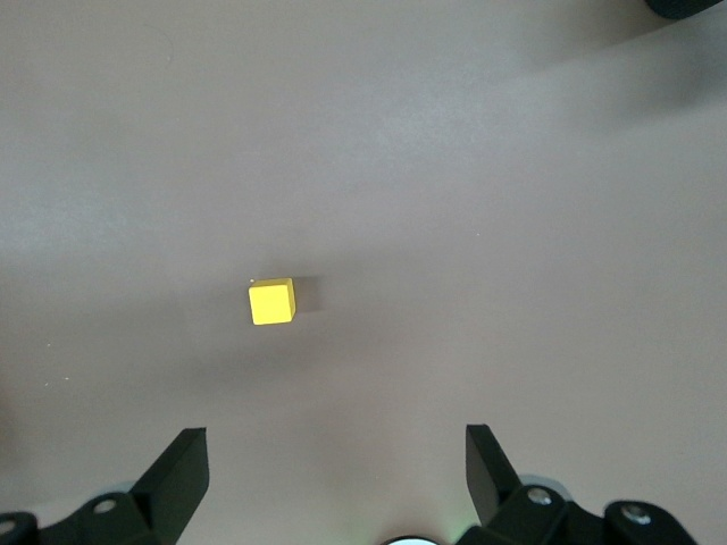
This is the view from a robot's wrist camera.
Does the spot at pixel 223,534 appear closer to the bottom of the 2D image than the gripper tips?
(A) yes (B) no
A
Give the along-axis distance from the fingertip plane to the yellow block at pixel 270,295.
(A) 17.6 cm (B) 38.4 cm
B
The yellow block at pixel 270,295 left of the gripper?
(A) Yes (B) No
A
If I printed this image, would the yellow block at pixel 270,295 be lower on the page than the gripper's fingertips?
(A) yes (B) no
B
